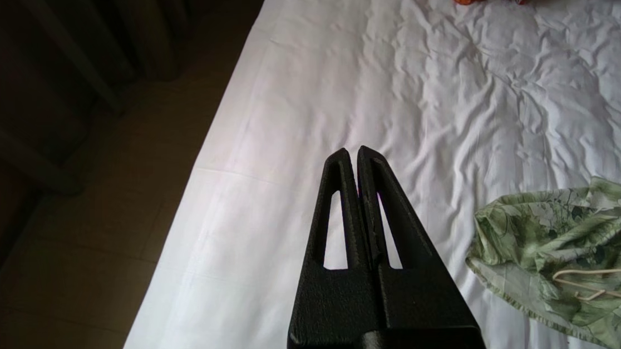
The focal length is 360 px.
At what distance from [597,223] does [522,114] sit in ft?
0.814

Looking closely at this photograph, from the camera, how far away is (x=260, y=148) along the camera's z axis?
605mm

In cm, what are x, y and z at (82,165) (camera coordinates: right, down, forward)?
(-78.2, -2.9, 123.8)

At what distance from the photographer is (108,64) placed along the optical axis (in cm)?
128.0

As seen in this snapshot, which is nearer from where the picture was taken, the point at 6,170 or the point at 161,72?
the point at 6,170

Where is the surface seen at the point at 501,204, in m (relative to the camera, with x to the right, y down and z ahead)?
(0.303, 0.047, 0.554)

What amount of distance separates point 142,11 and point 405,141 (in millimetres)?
978

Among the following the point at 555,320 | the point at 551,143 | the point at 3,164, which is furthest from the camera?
the point at 3,164

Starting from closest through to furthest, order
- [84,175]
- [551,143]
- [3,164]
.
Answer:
[551,143] < [3,164] < [84,175]

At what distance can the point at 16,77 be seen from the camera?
1.067 metres

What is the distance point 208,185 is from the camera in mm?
574

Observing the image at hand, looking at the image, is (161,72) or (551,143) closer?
(551,143)

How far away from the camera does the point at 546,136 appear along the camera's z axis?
0.658 m

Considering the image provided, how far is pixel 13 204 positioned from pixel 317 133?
105.9cm

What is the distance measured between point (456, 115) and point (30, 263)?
125.0 centimetres

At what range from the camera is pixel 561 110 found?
684mm

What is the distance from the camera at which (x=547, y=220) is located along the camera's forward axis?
1.810 feet

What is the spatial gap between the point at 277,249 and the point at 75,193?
3.209ft

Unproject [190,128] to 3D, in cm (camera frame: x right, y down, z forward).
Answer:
(-43.9, -17.0, 132.2)

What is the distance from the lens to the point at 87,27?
1.163 meters

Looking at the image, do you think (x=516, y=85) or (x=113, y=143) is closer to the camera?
(x=516, y=85)

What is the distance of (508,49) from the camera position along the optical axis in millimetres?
749

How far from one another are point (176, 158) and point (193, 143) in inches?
3.26
